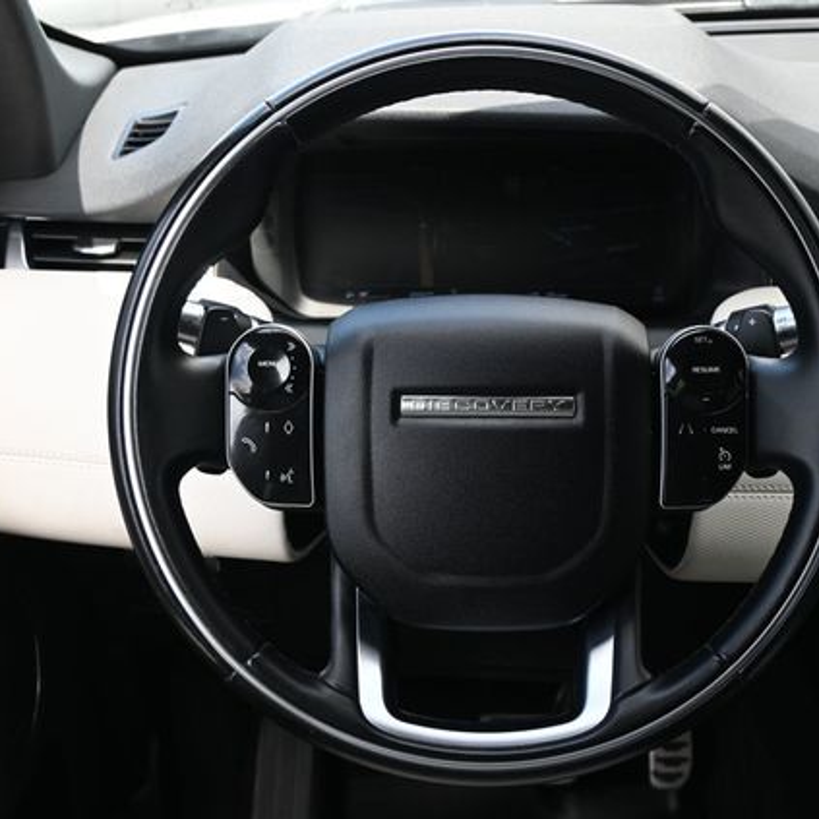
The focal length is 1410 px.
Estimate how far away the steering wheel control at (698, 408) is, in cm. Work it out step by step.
Endpoints: (703, 326), (703, 510)
True size: about 9.3 cm
Apparent size = 510 - 326 = 184 px
Distance from the camera = focal length * true size / apparent size = 1410 * 9.3 / 184 = 71.3 cm
